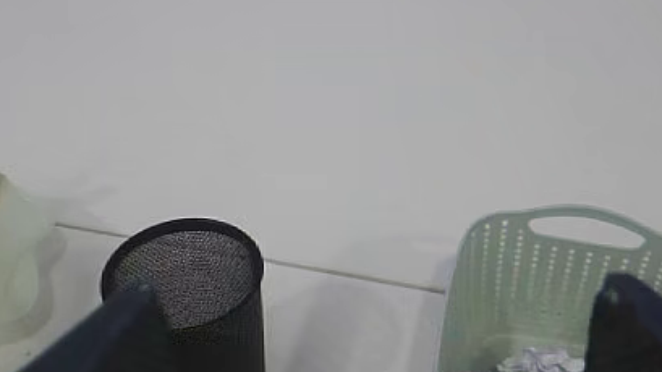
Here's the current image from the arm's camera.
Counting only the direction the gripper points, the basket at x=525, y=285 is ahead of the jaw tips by 32.1 cm.
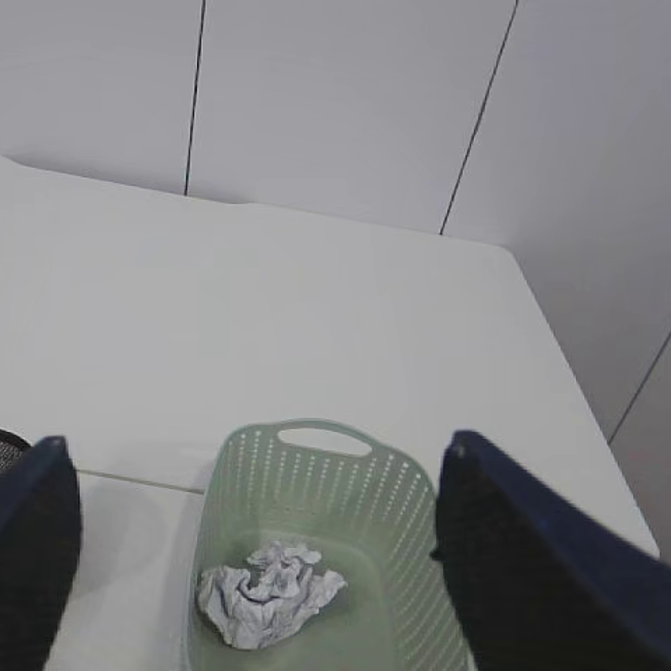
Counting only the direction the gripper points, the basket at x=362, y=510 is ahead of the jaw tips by 30.4 cm.
